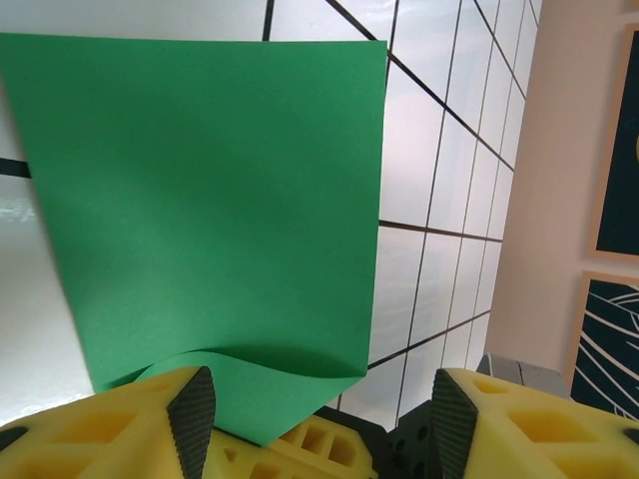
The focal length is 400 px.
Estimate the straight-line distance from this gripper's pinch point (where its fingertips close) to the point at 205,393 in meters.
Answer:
0.027

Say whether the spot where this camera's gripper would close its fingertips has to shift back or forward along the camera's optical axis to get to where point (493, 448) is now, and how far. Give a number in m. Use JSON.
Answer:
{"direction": "back", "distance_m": 0.030}

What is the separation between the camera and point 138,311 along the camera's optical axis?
0.125 metres

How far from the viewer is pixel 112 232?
0.380ft

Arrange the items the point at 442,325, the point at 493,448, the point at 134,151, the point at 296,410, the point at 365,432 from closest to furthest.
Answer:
the point at 493,448 < the point at 134,151 < the point at 296,410 < the point at 365,432 < the point at 442,325

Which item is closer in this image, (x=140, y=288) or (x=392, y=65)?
(x=140, y=288)

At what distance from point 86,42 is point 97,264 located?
6.1 cm

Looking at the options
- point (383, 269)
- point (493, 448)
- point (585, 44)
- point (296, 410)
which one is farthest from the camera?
point (585, 44)

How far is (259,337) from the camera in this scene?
0.125 metres

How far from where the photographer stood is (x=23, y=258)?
0.337 ft

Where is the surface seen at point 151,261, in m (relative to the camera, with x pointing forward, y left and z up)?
(0.122, 0.051, -0.006)

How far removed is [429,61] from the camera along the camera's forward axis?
0.923ft

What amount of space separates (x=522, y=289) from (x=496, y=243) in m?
0.106

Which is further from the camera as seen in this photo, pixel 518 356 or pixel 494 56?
pixel 518 356

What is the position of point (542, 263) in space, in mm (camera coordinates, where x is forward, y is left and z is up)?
(572, -328, -32)

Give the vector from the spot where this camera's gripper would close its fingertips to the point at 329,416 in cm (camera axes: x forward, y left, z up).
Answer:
(6.7, -0.4, -3.7)

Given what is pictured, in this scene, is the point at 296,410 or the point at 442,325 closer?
the point at 296,410

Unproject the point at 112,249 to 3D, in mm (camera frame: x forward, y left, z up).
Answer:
(117, 61, -2)

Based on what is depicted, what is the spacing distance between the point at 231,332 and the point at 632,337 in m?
0.599

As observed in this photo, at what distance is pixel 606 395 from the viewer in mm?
528

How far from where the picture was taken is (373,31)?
0.715 ft

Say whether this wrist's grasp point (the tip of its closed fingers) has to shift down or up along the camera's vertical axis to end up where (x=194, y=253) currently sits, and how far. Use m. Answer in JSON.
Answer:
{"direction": "up", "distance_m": 0.030}

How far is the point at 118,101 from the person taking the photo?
0.353 feet

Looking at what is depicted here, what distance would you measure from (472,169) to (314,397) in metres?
0.337

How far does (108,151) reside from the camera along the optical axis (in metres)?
0.110

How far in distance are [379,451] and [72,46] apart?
16.7 cm

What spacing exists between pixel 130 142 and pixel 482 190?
40.7 cm
